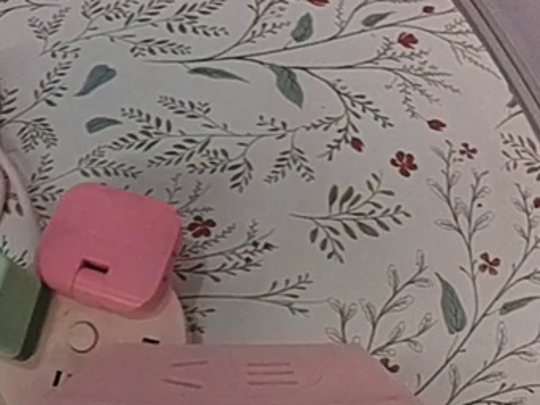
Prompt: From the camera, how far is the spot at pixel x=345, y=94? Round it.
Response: approximately 0.35 metres

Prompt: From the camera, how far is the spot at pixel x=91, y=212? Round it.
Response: approximately 0.25 metres

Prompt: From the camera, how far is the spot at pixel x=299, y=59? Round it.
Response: approximately 0.36 metres

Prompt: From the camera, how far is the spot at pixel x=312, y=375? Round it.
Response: approximately 0.09 metres

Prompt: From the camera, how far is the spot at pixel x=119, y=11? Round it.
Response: approximately 0.38 metres

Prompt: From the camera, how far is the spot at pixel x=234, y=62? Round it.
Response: approximately 0.36 metres

